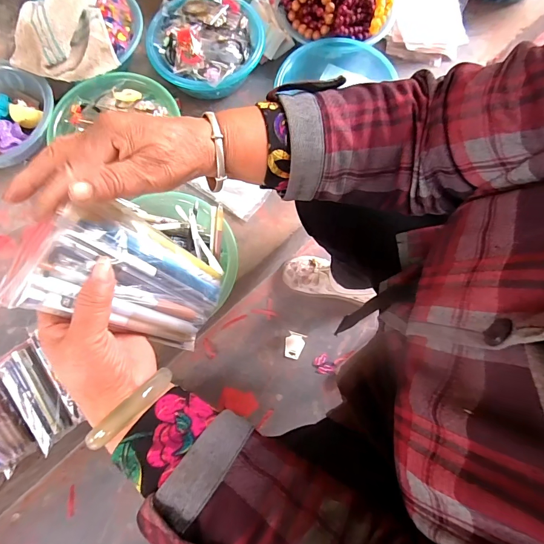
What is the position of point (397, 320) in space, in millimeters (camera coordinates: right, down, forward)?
(112, 44, 328)

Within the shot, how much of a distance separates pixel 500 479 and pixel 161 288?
9.72 inches

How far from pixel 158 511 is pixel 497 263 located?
26.8cm

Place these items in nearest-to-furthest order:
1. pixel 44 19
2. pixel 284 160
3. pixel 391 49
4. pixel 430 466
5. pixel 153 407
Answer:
pixel 430 466
pixel 153 407
pixel 284 160
pixel 44 19
pixel 391 49

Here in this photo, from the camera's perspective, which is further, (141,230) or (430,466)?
(141,230)

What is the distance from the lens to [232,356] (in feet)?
2.55

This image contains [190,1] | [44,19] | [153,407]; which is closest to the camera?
[153,407]

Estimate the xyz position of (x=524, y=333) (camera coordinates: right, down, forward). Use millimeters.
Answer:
(127, 31, 189)

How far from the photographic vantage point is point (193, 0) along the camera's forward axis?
671 millimetres

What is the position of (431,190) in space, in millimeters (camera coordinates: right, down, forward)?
(138, -72, 319)

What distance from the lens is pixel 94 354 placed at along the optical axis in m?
0.23

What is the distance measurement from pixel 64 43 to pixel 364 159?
2.063 feet

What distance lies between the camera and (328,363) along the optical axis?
777mm

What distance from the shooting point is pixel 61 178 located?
0.22 meters

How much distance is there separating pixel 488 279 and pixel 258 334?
1.996 ft

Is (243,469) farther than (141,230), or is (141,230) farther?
(141,230)

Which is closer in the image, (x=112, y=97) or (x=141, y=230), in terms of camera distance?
(x=141, y=230)

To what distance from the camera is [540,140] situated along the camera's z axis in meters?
0.23

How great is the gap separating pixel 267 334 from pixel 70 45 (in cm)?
69.4

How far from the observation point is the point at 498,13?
0.82m

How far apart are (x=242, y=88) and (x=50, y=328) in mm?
652

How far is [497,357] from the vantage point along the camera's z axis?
214mm

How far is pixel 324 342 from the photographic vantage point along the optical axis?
796 mm
